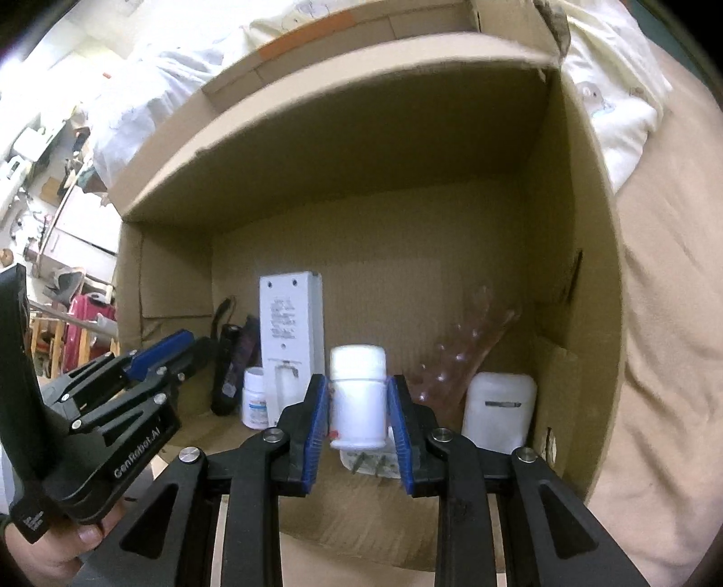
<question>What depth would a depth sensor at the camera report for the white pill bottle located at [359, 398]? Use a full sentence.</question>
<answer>The estimated depth of the white pill bottle located at [359, 398] from the camera is 103 millimeters.</answer>
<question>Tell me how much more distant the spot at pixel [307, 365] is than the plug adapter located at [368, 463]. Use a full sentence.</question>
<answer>Relative to the plug adapter located at [368, 463], the spot at pixel [307, 365] is further back by 38 millimeters.</answer>
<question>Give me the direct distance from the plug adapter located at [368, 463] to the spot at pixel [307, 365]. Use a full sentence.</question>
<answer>distance from the plug adapter located at [368, 463] to the spot at pixel [307, 365] is roughly 75 millimeters</answer>
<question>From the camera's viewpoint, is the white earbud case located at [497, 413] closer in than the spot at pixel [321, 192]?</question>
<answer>Yes.</answer>
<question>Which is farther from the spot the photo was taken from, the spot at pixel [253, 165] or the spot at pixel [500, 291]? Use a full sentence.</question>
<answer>When the spot at pixel [253, 165] and the spot at pixel [500, 291] are compared by camera distance, the farther is the spot at pixel [500, 291].</answer>
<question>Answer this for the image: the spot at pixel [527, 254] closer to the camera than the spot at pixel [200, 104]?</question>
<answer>Yes.</answer>
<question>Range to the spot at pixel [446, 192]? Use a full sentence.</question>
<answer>From the viewpoint of this photo, the spot at pixel [446, 192] is 155 millimeters away.</answer>
